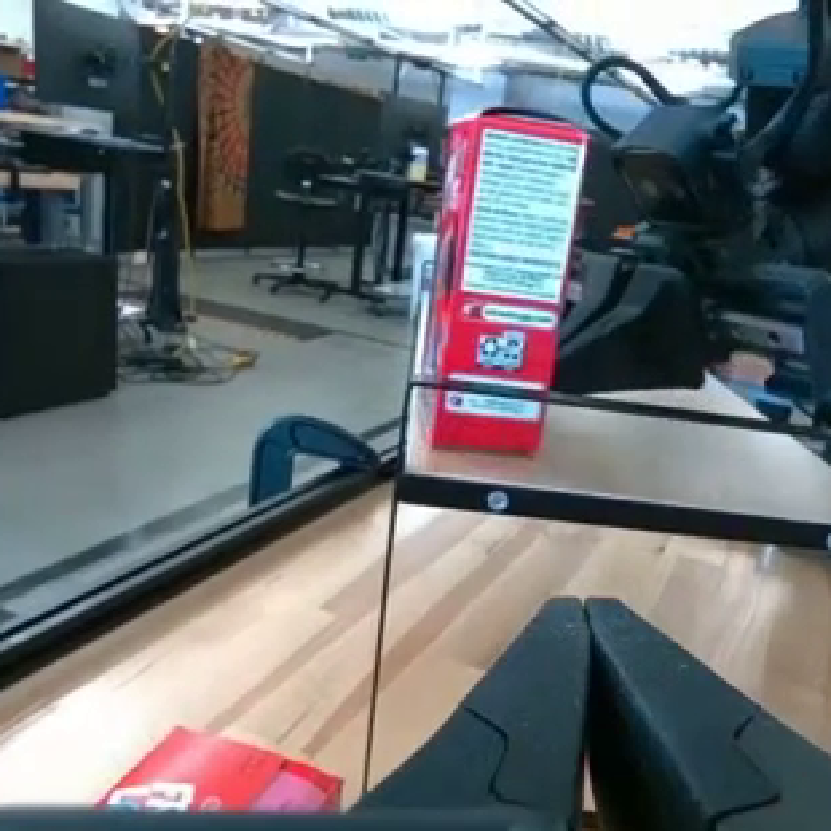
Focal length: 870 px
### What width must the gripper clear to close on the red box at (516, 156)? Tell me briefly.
The red box at (516, 156) is roughly 47 mm across.

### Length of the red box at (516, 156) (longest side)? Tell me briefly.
Judging from the image, the red box at (516, 156) is about 119 mm long.

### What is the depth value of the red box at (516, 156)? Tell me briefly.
The camera sees the red box at (516, 156) at a depth of 297 mm.

